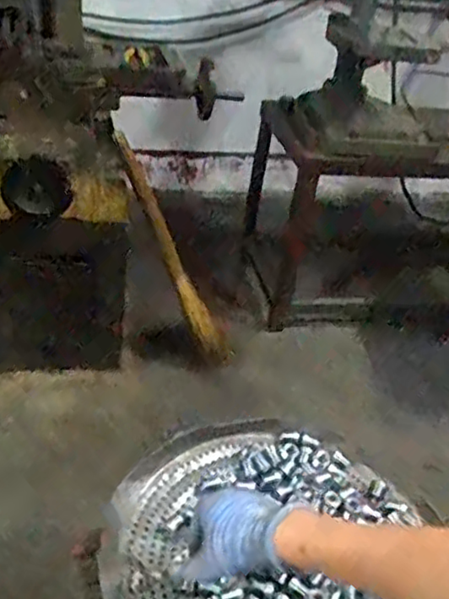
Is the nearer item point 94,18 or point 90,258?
point 90,258

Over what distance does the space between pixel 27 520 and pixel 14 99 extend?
3.419ft

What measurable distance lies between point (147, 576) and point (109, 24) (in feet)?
7.94

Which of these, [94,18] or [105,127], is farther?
[94,18]

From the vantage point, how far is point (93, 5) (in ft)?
8.44

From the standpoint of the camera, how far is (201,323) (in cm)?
191.5

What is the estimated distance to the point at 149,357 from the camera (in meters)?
1.99

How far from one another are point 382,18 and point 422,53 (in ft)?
0.55

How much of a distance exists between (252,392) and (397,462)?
0.51 m

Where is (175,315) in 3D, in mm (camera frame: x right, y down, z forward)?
(-147, 50, 1904)

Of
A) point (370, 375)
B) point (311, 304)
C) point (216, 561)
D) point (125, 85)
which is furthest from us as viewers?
point (311, 304)

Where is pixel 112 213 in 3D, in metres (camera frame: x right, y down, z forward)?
(-0.297, -0.227, 1.712)

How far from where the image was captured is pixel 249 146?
9.351ft

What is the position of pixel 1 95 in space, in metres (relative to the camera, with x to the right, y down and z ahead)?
(-0.532, -0.483, 1.534)

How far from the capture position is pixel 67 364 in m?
1.99

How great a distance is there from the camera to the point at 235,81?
2596 millimetres

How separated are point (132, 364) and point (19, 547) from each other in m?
0.64

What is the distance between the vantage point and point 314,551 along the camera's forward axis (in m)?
0.49

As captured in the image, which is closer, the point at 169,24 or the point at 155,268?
the point at 155,268

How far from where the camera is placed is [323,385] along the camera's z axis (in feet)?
6.81

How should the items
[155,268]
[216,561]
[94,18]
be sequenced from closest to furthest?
[216,561], [155,268], [94,18]

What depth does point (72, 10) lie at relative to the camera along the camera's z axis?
71.46 inches

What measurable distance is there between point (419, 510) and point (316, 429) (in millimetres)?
1308
